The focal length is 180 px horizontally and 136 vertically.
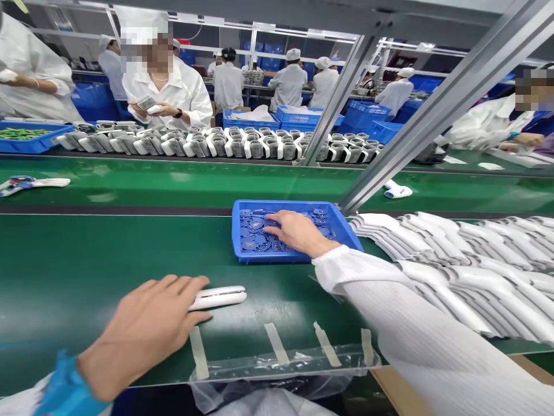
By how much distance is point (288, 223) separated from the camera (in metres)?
0.333

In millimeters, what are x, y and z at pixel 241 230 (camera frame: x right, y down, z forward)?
(-82, 69, 410)

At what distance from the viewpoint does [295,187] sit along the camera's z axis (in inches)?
35.88

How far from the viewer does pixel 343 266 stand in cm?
24.9

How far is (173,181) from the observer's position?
49.94 inches

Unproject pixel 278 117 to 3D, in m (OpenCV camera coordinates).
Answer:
(0.009, -1.230, 1.835)

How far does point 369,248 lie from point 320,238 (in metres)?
0.261

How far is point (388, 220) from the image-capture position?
0.491 metres

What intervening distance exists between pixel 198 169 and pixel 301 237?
0.633 meters

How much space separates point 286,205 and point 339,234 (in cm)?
15.1

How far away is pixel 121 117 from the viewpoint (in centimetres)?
257.2

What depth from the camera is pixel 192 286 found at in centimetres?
22.5

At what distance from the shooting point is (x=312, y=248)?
0.959 ft

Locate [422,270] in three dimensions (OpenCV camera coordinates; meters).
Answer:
(0.263, 0.151, 0.382)

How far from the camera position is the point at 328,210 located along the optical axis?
1.558 ft

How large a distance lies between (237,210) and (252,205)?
6.3cm
